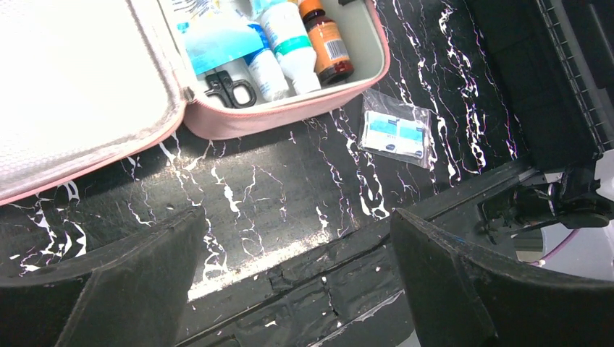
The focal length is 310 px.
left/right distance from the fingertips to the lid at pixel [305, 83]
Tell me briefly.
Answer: 0.7 centimetres to the right, approximately.
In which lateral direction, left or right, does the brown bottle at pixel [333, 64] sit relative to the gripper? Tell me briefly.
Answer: The brown bottle at pixel [333, 64]? right.
